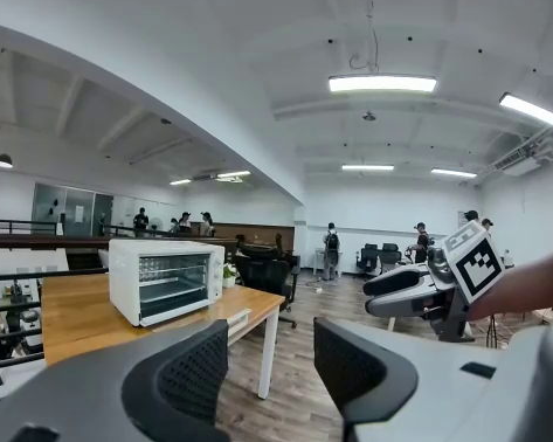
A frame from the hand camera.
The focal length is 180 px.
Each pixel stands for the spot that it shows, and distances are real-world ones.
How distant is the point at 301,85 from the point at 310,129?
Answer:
Approx. 122 centimeters.
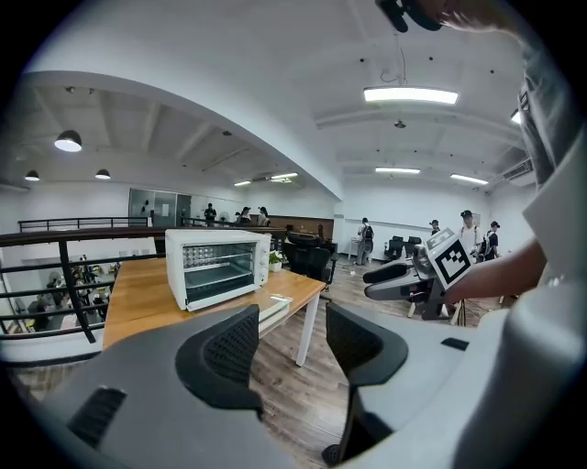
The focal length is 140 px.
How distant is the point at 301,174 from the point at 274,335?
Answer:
Approx. 286 centimeters.
